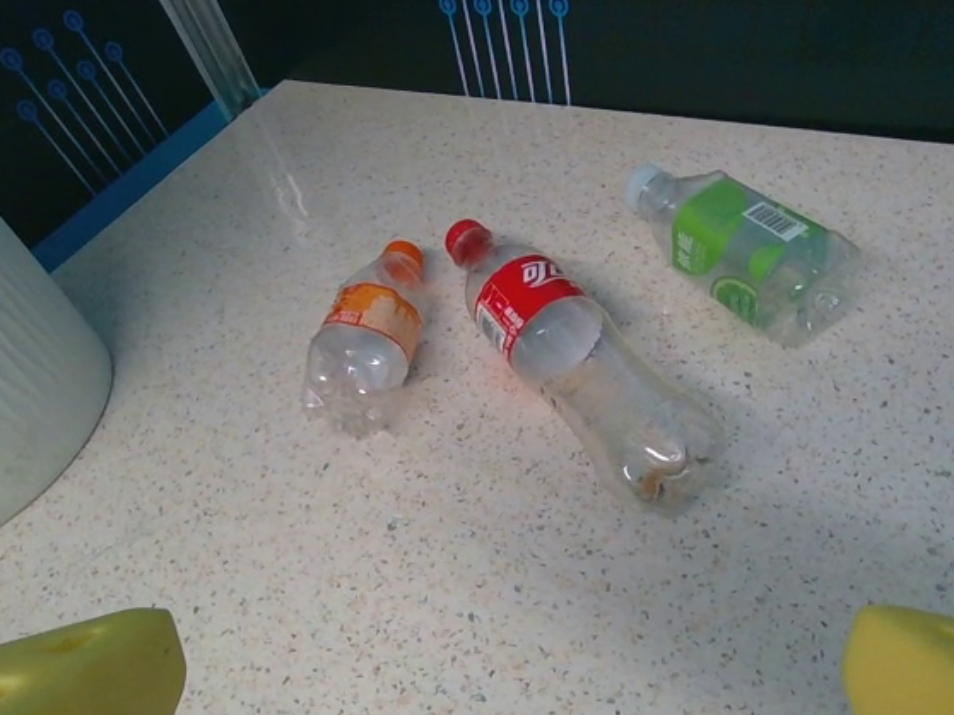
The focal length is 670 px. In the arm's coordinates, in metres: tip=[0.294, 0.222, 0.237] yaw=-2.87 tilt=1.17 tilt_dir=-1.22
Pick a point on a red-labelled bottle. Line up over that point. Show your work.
Red-labelled bottle: pixel (575, 361)
Going straight down, the gripper lands: below the picture
Gap right in the picture ≈ 0.005 m
Gap up in the picture ≈ 0.219 m
Picture right, in the arm's axes = (cos(yaw), sin(yaw)) = (cos(-2.87), sin(-2.87)) = (-0.963, -0.268)
Picture up, in the arm's axes = (-sin(yaw), cos(yaw)) = (0.268, -0.963)
Move = gap right * picture right + gap up * picture up = 0.005 * (-0.963, -0.268) + 0.219 * (0.268, -0.963) = (0.054, -0.212) m
New position = tip + move = (0.294, 0.222) + (0.054, -0.212) = (0.348, 0.010) m
Distance to move = sqrt(0.054^2 + (-0.212)^2) = 0.219 m
Already lined up (within 0.02 m)? 0.219 >= 0.02, so no
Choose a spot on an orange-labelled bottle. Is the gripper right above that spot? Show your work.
Orange-labelled bottle: pixel (361, 336)
Going straight down, the gripper lands: below the picture
Gap right in the picture ≈ -0.116 m
Gap up in the picture ≈ 0.245 m
Picture right, in the arm's axes = (cos(yaw), sin(yaw)) = (cos(-2.87), sin(-2.87)) = (-0.963, -0.268)
Picture up, in the arm's axes = (-sin(yaw), cos(yaw)) = (0.268, -0.963)
Move = gap right * picture right + gap up * picture up = -0.116 * (-0.963, -0.268) + 0.245 * (0.268, -0.963) = (0.177, -0.205) m
New position = tip + move = (0.294, 0.222) + (0.177, -0.205) = (0.471, 0.017) m
Distance to move = sqrt(0.177^2 + (-0.205)^2) = 0.271 m
Lined up (within 0.02 m)? 0.271 >= 0.02, so no
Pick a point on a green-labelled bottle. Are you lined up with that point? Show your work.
Green-labelled bottle: pixel (746, 250)
Going straight down, the gripper lands: below the picture
Gap right in the picture ≈ 0.107 m
Gap up in the picture ≈ 0.269 m
Picture right, in the arm's axes = (cos(yaw), sin(yaw)) = (cos(-2.87), sin(-2.87)) = (-0.963, -0.268)
Picture up, in the arm's axes = (-sin(yaw), cos(yaw)) = (0.268, -0.963)
Move = gap right * picture right + gap up * picture up = 0.107 * (-0.963, -0.268) + 0.269 * (0.268, -0.963) = (-0.031, -0.288) m
New position = tip + move = (0.294, 0.222) + (-0.031, -0.288) = (0.263, -0.066) m
Distance to move = sqrt((-0.031)^2 + (-0.288)^2) = 0.290 m
Lined up (within 0.02 m)? 0.290 >= 0.02, so no
